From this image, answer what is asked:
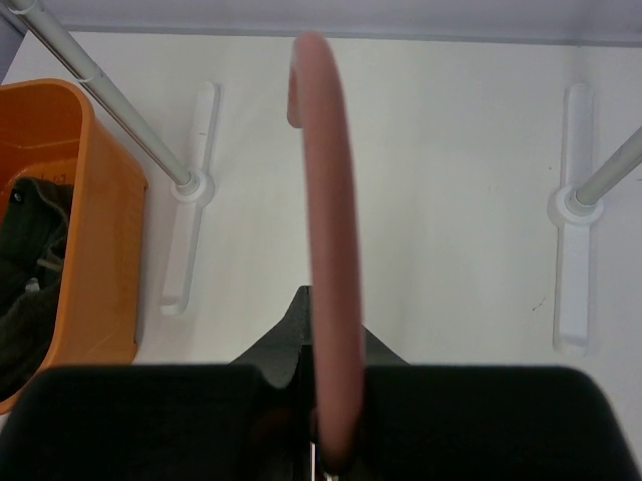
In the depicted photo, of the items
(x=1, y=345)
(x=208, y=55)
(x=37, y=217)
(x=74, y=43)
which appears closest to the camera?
(x=74, y=43)

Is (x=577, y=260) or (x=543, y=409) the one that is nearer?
(x=543, y=409)

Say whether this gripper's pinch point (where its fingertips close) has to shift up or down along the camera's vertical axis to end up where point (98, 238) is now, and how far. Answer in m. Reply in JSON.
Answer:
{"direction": "up", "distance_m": 0.026}

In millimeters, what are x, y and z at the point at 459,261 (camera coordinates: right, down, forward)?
(174, 21, 507)

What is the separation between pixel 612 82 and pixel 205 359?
0.69 meters

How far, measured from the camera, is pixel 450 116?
0.57 m

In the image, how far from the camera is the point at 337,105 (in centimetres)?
6.1

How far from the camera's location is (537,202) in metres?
0.52

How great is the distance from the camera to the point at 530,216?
20.22 inches

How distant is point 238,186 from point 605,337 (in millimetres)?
514

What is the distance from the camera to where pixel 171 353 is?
517mm

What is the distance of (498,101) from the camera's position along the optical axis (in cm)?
57.4

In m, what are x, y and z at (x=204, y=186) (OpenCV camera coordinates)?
(-0.174, -0.083, 0.565)

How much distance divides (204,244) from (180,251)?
0.113 feet

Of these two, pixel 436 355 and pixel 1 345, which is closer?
pixel 1 345

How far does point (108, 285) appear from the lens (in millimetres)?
455

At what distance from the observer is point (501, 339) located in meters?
0.47

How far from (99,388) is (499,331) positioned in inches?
19.95

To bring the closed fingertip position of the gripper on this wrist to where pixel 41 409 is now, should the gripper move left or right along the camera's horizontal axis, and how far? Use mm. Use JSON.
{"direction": "left", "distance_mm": 21}

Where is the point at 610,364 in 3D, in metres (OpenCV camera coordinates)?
(0.329, 0.138, 0.448)

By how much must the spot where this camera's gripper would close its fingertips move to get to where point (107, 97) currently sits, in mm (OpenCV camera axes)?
(-205, -160, 221)

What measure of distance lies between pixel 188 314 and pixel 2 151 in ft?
1.22

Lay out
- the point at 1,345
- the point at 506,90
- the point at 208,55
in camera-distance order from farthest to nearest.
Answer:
the point at 208,55 > the point at 506,90 > the point at 1,345

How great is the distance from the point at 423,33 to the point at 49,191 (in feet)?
1.95

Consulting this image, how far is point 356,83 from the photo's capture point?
0.61 m

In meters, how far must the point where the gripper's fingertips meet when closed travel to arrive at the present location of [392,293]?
0.37

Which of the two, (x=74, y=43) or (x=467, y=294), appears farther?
(x=467, y=294)
